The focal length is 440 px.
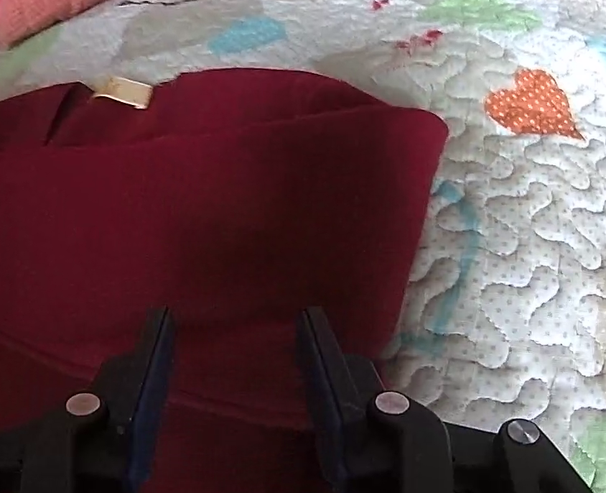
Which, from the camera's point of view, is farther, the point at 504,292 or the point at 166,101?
the point at 166,101

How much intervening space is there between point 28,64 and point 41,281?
29.2 cm

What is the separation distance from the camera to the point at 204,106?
248 millimetres

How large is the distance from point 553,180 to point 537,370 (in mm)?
97

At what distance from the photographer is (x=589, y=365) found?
15.0 centimetres

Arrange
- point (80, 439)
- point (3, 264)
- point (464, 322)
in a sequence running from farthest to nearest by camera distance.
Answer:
1. point (3, 264)
2. point (464, 322)
3. point (80, 439)

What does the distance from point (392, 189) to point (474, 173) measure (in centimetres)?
5.9

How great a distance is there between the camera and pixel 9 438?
0.217 ft

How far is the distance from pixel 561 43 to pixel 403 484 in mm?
301

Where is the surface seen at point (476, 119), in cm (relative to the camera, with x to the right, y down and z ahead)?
(9.9, -6.7, 22.8)

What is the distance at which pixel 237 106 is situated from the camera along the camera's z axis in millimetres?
241

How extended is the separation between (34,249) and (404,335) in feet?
0.59

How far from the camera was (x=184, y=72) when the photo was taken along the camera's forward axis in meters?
0.27

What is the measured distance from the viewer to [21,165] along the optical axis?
0.758ft

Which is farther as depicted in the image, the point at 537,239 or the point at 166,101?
the point at 166,101

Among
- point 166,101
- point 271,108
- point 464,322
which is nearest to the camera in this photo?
point 464,322

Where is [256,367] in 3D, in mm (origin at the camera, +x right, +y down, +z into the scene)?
(-16, 44, 155)

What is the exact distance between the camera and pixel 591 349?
153 mm

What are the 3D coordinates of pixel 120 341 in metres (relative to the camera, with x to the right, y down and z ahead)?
(-0.074, 0.041, 0.170)

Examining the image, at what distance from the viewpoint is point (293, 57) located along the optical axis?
27.8 cm

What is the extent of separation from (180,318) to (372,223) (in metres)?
0.09

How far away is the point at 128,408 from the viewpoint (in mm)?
77

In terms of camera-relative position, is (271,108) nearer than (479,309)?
No
